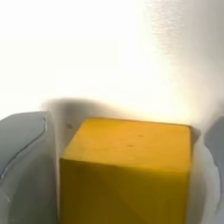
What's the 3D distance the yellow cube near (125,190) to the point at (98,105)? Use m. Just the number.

0.045

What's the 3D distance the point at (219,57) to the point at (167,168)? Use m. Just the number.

0.048

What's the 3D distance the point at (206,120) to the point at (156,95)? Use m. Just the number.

0.021

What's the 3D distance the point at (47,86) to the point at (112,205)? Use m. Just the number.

0.058

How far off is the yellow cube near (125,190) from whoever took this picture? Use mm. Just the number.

123

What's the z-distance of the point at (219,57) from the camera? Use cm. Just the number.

14.6

